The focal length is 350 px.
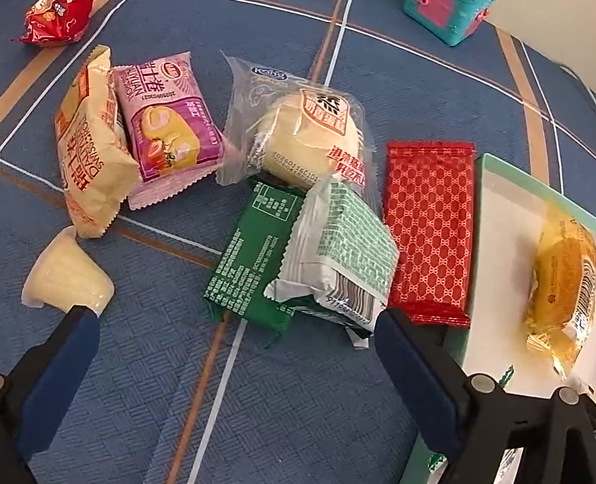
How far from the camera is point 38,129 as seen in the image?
0.185 meters

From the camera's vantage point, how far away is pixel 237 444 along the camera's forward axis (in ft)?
0.501

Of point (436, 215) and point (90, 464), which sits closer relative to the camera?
point (90, 464)

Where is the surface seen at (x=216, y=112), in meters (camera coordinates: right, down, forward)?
(-0.051, -0.084, 0.213)

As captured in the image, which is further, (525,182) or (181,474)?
(525,182)

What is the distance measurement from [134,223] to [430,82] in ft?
0.823

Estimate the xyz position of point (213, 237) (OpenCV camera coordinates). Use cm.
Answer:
(-4.5, -0.2, 18.6)

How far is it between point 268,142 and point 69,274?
0.113 metres

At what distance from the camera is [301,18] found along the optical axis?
0.857ft

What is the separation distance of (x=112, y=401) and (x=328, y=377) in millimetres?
110

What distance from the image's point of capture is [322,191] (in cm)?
14.8

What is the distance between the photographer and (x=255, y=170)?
172 millimetres

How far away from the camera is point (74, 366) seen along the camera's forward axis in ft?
0.257

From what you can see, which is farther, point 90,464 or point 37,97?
point 37,97

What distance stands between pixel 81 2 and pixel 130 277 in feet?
0.690

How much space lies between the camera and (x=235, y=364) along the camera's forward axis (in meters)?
0.166

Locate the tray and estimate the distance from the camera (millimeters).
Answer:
[492,185], 227 millimeters

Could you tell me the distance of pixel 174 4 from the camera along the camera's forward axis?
247 millimetres
